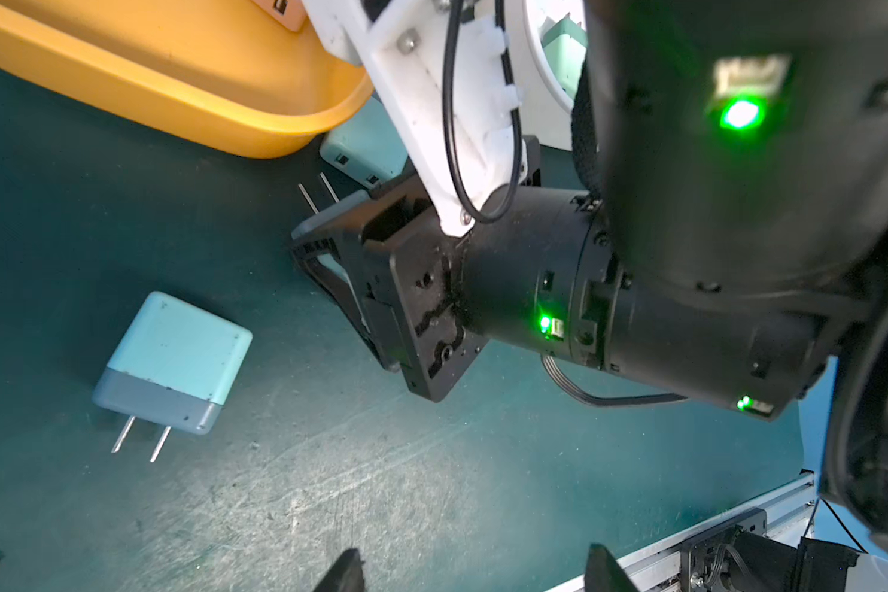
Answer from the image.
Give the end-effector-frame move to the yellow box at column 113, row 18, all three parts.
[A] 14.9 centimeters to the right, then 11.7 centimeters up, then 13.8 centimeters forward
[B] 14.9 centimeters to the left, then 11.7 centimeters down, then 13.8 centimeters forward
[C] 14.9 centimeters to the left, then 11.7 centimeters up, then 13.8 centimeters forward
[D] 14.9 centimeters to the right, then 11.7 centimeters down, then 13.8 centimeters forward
C
